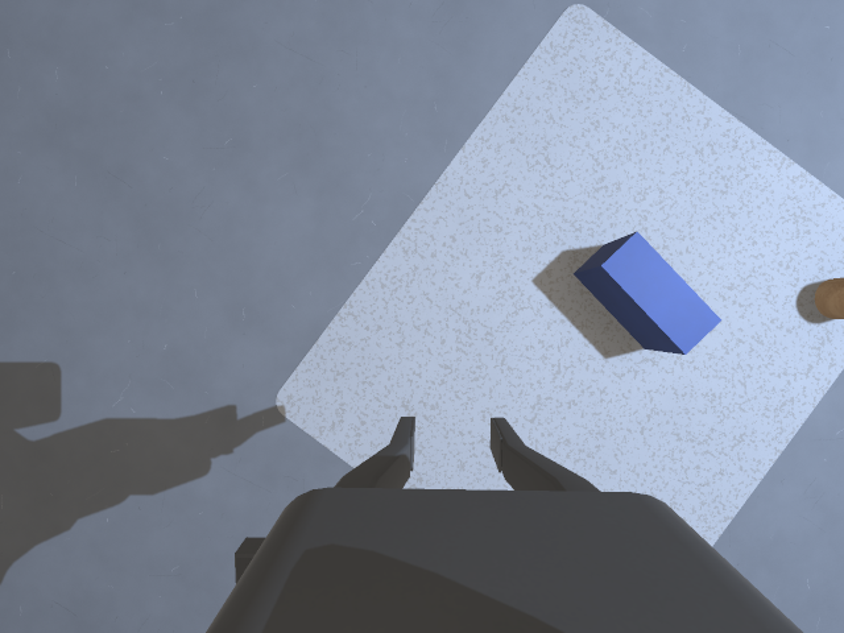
For the jaws to reach the block at 646,296, they need to travel 14.7 cm to the right, 5.0 cm up and 12.7 cm forward.
To be level with the surface at 534,36, the gripper must still advance 19.8 cm.
Along its own axes, the gripper should go toward the surface at 534,36 by 8.0 cm to the right and 26.9 cm up.
From the fingertips, the distance to the surface at 449,466 comes to 18.6 cm.
For the TCP to aim directly at the surface at 198,234, the required in-plane correction is 20.5 cm to the left and 10.0 cm up.
Counting only the direction the gripper points, the surface at 198,234 is ahead of the jaw tips by 17.5 cm.
